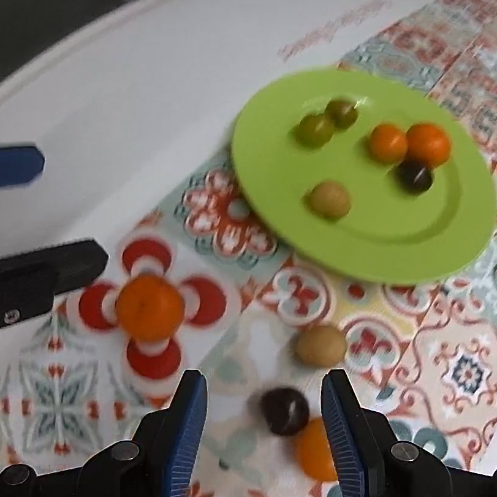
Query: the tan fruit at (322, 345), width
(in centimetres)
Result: roughly 3.2 centimetres
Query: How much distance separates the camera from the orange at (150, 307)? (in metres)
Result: roughly 0.202 metres
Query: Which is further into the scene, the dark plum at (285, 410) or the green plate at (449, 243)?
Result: the green plate
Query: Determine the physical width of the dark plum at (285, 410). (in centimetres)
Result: roughly 2.6 centimetres
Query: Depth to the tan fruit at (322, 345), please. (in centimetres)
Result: roughly 20.8 centimetres
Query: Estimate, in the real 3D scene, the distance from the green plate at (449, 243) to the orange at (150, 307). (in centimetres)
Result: roughly 20.7 centimetres
